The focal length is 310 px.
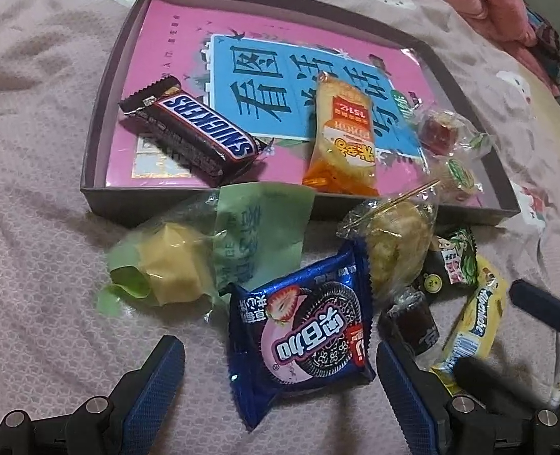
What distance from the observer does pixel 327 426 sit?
0.411ft

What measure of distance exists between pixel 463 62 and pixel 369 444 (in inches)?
18.56

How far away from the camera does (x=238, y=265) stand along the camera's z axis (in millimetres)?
133

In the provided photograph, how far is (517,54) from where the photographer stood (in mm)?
864

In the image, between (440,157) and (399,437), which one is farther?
(440,157)

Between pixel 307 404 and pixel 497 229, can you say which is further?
pixel 497 229

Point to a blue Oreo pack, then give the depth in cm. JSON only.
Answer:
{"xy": [308, 335], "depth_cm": 12.2}

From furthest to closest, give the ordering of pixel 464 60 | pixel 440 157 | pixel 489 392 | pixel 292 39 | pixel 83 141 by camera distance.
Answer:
pixel 464 60, pixel 292 39, pixel 440 157, pixel 83 141, pixel 489 392

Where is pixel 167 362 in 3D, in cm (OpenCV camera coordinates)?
(-3.9, 4.5, 9.6)

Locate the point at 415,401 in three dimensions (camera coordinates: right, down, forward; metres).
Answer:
(0.039, 0.049, 0.073)

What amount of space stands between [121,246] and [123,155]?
57 millimetres

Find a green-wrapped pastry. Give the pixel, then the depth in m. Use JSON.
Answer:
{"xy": [173, 266], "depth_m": 0.112}

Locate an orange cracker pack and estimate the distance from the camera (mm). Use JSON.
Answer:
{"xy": [344, 141], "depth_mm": 169}

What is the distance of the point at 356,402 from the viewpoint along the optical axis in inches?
5.30

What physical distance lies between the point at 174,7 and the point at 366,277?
0.875 feet

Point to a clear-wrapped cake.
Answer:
(395,240)

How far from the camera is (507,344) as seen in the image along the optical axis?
0.179m

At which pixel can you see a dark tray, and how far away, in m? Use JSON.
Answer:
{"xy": [97, 123], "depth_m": 0.126}

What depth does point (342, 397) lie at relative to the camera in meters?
0.134

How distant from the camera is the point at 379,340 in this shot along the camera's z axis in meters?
0.154

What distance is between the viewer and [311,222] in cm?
17.1

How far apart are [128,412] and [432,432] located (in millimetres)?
80
